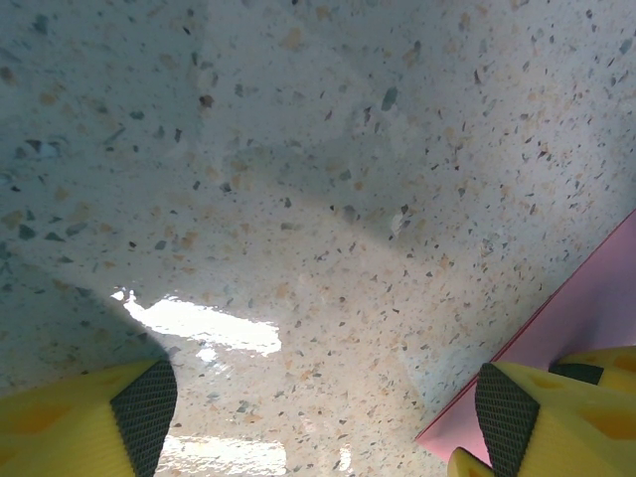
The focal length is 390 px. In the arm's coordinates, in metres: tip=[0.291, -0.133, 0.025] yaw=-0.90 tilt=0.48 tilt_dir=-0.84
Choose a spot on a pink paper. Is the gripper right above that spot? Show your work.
Pink paper: pixel (588, 315)
Where the gripper would land: (296, 340)
Offset right in the picture ≈ 0.145 m
Offset up in the picture ≈ -0.040 m, ignoring height (the point only appears above the landing spot because of the viewpoint)
Picture right, in the arm's axes = (cos(yaw), sin(yaw)) = (cos(-0.90), sin(-0.90)) = (0.622, -0.783)
Picture up, in the arm's axes = (-sin(yaw), cos(yaw)) = (0.783, 0.622)
Move = offset right · picture right + offset up · picture up = 0.145 · (0.622, -0.783) + (-0.040) · (0.783, 0.622) = (0.059, -0.138) m
Goal = tip + move = (0.291, -0.133) + (0.059, -0.138) = (0.350, -0.271) m
Distance to move = √(0.059² + (-0.138)²) = 0.150 m
Lined up (within 0.02 m)? 0.150 ≥ 0.02, so no
